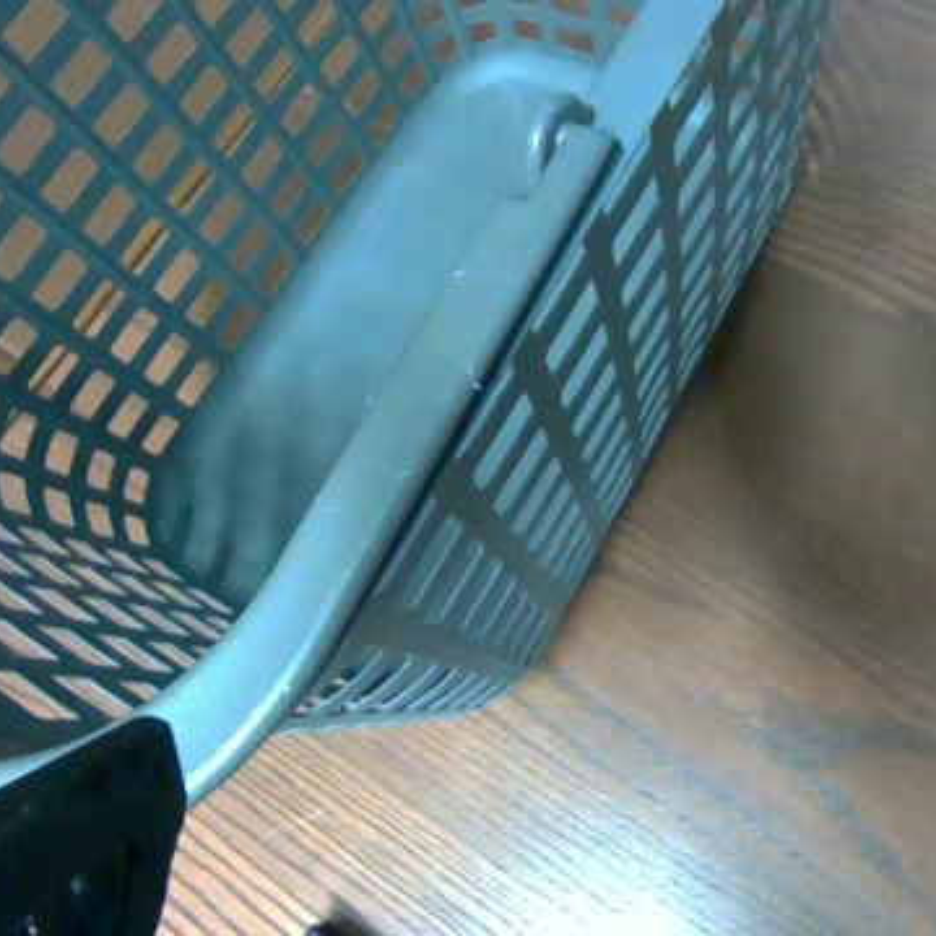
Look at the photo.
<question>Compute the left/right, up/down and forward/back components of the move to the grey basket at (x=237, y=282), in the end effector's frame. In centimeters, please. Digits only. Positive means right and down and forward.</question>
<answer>-17.8, 3.4, 37.0</answer>
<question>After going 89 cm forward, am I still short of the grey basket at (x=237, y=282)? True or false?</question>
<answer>False</answer>
